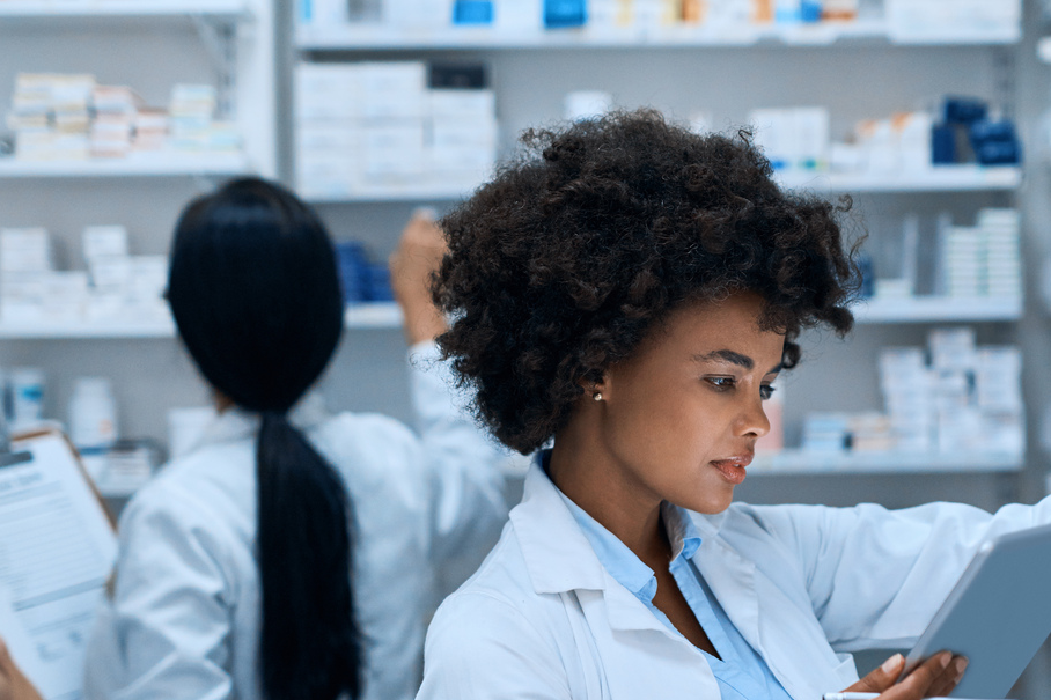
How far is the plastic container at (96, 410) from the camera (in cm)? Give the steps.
Edges: (90, 376), (95, 451)
True size ≈ 19.3 cm
Size in pixels = √((95 − 90)² + (451 − 376)²) = 75 px
Focal length ≈ 1210 px
Depth = focal length × true size ÷ size in pixels = 1210 × 19.3 ÷ 75 = 311.4 cm
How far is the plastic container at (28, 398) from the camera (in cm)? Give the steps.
Edges: (25, 367), (25, 428)
True size ≈ 15.6 cm
Size in pixels = 428 − 367 = 61 px
Depth = focal length × true size ÷ size in pixels = 1210 × 15.6 ÷ 61 = 309.4 cm
